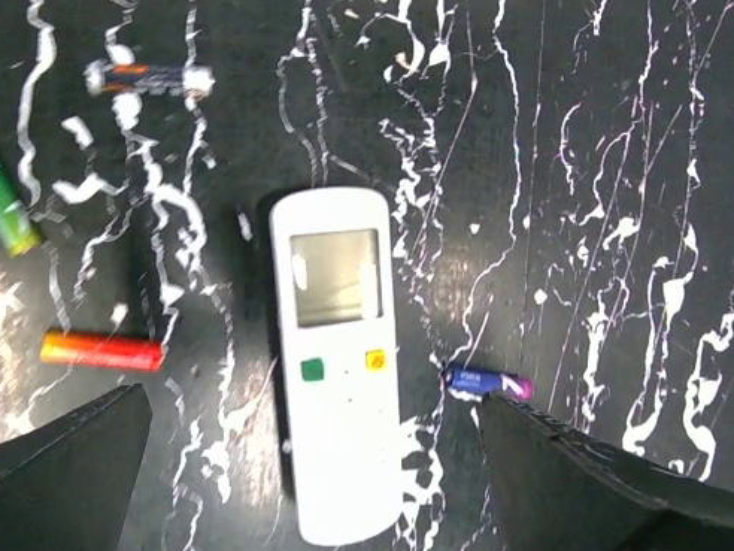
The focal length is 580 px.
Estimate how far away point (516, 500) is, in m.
0.122
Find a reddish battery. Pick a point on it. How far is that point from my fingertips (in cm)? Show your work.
Where the fingertips would meet: pixel (310, 400), depth ~ 14.9 cm
Reddish battery: pixel (75, 348), depth ~ 21.3 cm
Ahead = object depth - fingertip depth = 21.3 - 14.9 = 6.4 cm
Right of the fingertips ~ -8.8 cm
Down from the fingertips ~ -1.1 cm
Total distance = sqrt(ahead**2 + right**2 + down**2) = sqrt(6.4**2 + (-8.8)**2 + (-1.1)**2) = 10.9 cm
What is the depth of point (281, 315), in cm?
22.2
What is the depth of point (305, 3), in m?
0.223
